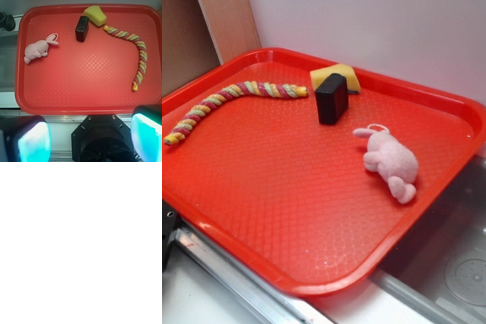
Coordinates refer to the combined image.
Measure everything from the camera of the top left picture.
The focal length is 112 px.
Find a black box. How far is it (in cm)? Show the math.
Position in the image: (82, 29)
Edge pixels: (77, 40), (86, 16)
Size in the image = sqrt((86 - 77)**2 + (40 - 16)**2) = 26 px
True size ~ 6.3 cm
Distance = focal length * true size / size in the image = 112 * 6.3 / 26 = 27.1 cm
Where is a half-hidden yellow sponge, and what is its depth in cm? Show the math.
Position in the image: (95, 15)
Edge pixels: (87, 8), (105, 21)
Size in the image = sqrt((105 - 87)**2 + (21 - 8)**2) = 22 px
True size ~ 5.9 cm
Distance = focal length * true size / size in the image = 112 * 5.9 / 22 = 30.0 cm
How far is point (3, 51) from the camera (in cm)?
29.8
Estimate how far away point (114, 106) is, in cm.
28.4
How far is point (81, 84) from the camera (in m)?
0.29
